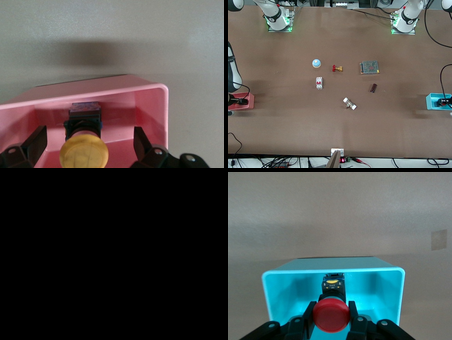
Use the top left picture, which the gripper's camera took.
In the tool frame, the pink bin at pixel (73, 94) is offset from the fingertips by 0.011 meters to the left, 0.051 meters up and 0.043 meters back.
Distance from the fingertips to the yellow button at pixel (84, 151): 0.056 meters.
